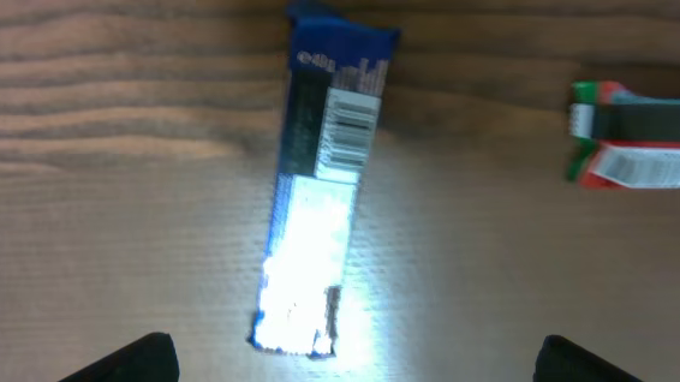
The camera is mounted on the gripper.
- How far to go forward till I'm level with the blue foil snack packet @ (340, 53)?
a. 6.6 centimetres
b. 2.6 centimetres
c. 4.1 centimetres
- a
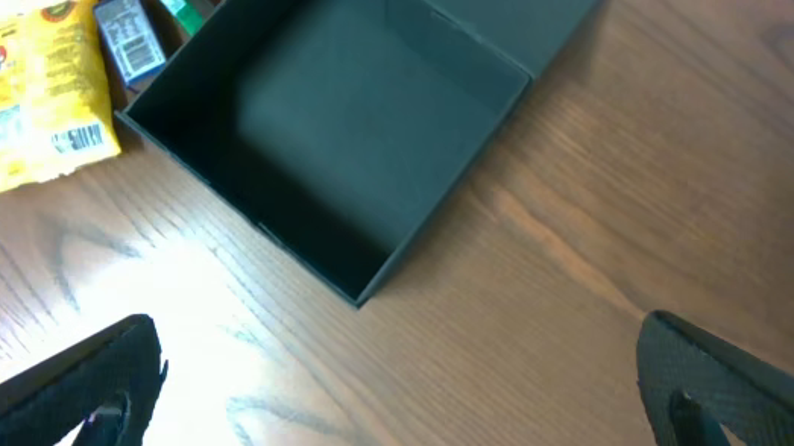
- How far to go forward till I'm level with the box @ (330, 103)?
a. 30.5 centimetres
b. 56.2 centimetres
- a
